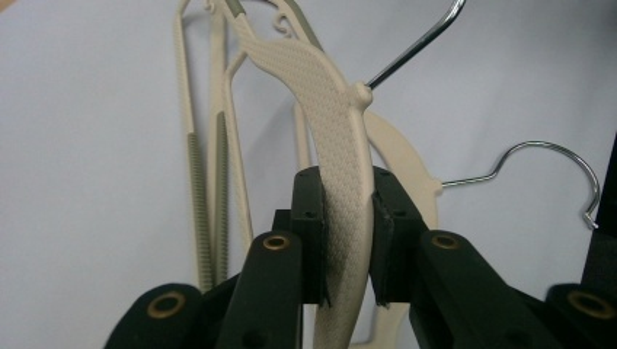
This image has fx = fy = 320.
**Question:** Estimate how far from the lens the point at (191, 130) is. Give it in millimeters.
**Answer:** Around 212 millimeters

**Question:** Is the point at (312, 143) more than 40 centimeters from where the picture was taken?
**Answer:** No

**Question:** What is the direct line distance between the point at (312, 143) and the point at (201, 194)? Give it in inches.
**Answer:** Around 2.9 inches

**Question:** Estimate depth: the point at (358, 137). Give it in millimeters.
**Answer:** Around 86 millimeters

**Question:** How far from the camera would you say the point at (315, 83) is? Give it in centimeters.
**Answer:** Around 9.6 centimeters

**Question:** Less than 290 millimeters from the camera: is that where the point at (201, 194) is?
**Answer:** Yes

